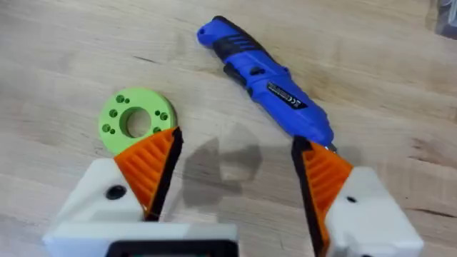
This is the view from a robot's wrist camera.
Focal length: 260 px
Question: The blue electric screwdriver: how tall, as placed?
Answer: 4.3cm.

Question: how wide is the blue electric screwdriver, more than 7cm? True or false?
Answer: False.

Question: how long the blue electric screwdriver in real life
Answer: 20.1cm.

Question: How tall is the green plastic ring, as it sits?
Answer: 2.0cm.

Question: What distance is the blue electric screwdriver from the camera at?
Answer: 29.3cm.

